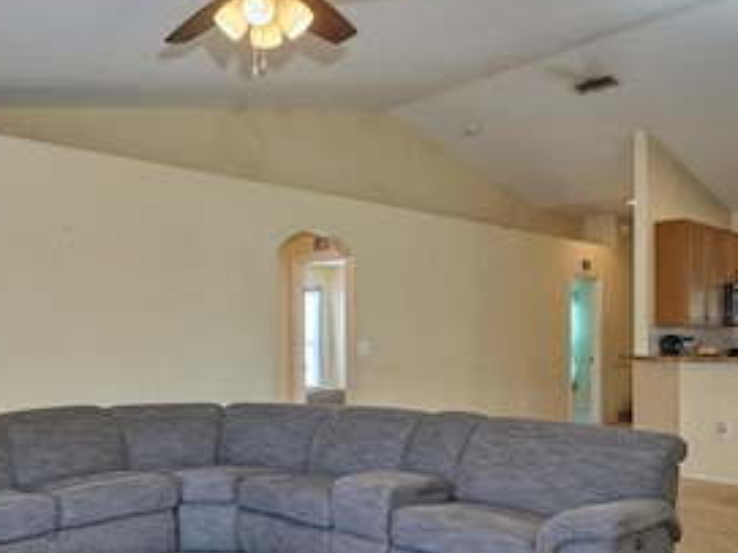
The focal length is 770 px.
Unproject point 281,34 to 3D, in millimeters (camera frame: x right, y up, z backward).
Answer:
(-356, 931, -3036)

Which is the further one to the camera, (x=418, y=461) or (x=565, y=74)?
(x=565, y=74)

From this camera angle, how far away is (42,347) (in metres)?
4.70

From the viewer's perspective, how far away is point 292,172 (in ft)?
22.0

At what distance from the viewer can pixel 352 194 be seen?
23.6ft

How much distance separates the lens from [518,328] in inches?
349

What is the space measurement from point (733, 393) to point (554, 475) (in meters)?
3.89

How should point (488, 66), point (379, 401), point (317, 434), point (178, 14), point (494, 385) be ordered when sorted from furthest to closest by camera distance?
point (494, 385), point (379, 401), point (488, 66), point (317, 434), point (178, 14)

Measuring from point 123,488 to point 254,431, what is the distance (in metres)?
1.04

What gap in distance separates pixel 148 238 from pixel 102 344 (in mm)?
849

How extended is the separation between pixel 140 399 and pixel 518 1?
347 centimetres

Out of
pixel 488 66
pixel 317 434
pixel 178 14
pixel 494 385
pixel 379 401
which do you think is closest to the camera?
pixel 178 14

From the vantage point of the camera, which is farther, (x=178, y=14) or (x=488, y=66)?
(x=488, y=66)

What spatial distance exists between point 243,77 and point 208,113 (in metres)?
0.92

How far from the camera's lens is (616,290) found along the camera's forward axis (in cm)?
1076

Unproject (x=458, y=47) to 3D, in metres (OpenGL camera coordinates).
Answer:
(0.55, 1.49, -5.31)

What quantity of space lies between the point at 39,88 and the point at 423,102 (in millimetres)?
3720

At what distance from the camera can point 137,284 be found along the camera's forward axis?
5299mm

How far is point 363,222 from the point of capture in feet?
23.1

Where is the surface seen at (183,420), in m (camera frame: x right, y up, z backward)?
(-1.19, -0.92, -4.71)

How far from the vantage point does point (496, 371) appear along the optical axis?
8522 mm

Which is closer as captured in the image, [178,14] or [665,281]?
[178,14]

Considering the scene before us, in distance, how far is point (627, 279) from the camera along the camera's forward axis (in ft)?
35.9
